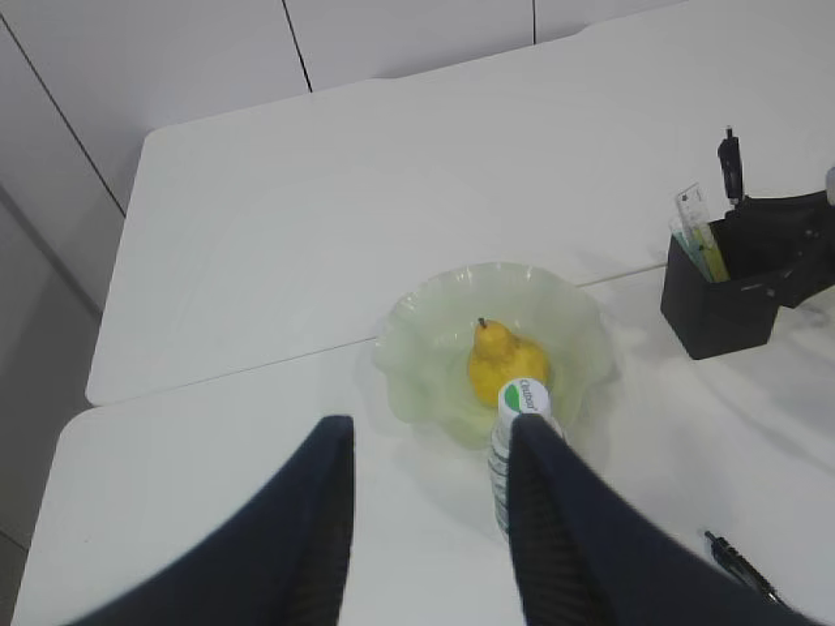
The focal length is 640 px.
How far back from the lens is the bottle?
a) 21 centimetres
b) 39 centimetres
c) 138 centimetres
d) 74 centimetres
b
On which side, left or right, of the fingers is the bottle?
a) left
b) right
b
